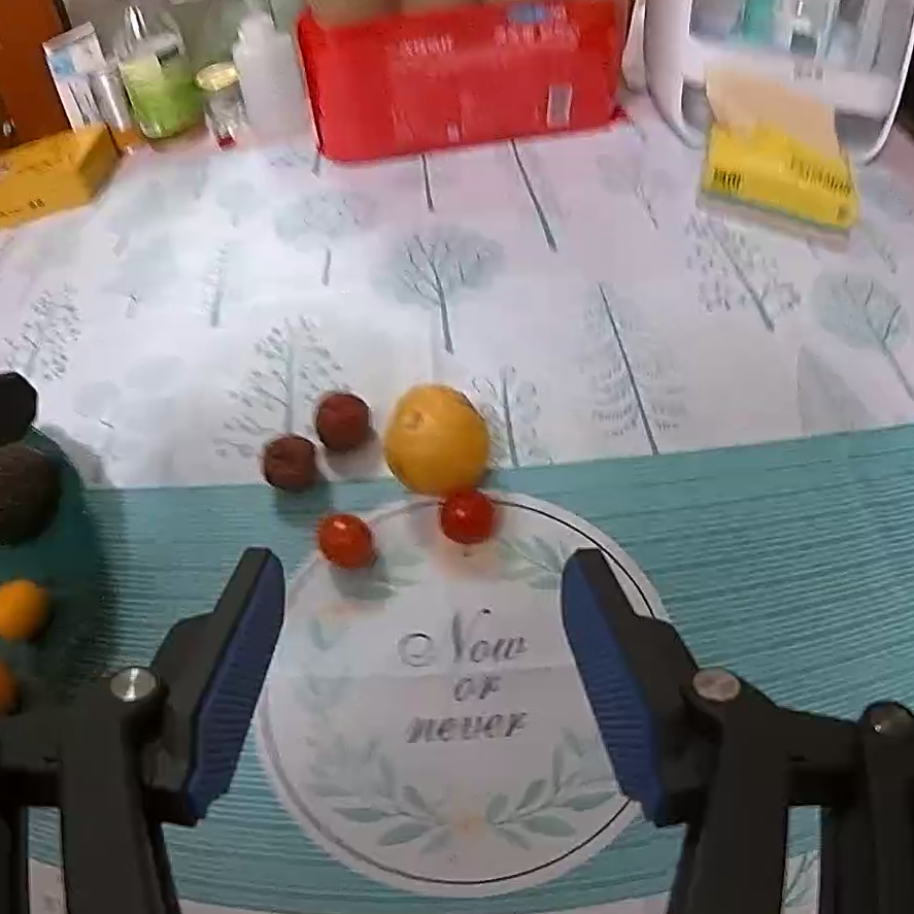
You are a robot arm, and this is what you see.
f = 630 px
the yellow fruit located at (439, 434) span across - 5.1cm
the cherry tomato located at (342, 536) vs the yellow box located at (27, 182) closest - the cherry tomato
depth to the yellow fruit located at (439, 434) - 30.0cm
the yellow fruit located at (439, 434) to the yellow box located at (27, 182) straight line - 53.6cm
